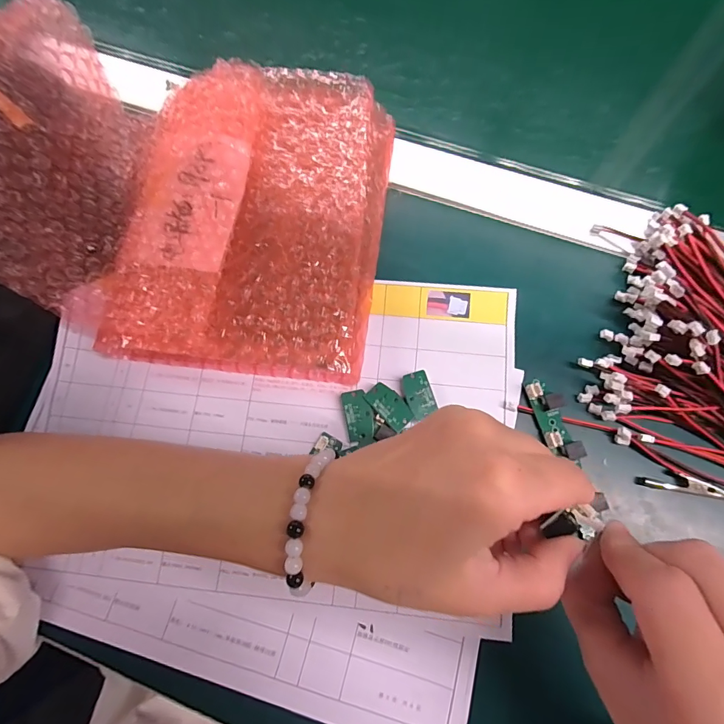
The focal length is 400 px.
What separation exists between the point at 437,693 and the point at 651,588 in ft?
0.483

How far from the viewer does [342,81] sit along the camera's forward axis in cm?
28.8

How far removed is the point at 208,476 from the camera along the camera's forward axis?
154 mm

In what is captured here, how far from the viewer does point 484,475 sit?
4.46 inches

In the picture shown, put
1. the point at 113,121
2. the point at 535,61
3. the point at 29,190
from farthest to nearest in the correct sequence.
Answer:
the point at 535,61
the point at 113,121
the point at 29,190

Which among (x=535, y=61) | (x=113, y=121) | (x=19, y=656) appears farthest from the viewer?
(x=535, y=61)

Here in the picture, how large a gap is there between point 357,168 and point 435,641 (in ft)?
0.955

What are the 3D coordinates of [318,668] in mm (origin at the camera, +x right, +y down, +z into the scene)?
(-24, 168, 211)

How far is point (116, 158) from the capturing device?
29.4 cm

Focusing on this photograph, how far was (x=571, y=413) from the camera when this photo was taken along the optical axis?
0.800 ft

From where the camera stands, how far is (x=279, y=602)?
8.72 inches

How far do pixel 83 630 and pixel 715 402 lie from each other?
0.387 m

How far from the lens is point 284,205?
26.4 centimetres

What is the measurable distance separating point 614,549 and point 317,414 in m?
0.165

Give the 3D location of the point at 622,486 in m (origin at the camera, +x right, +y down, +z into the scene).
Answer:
(0.156, 0.074, 0.234)

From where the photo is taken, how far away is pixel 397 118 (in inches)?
12.14

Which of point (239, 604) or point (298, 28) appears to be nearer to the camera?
point (239, 604)

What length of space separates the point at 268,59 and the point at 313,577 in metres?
0.382

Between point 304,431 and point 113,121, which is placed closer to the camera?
point 304,431

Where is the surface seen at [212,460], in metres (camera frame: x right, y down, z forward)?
(-0.061, 0.040, 0.160)

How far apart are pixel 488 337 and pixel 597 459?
0.325 ft

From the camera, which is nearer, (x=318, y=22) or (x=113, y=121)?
(x=113, y=121)

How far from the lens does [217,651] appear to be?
216 mm
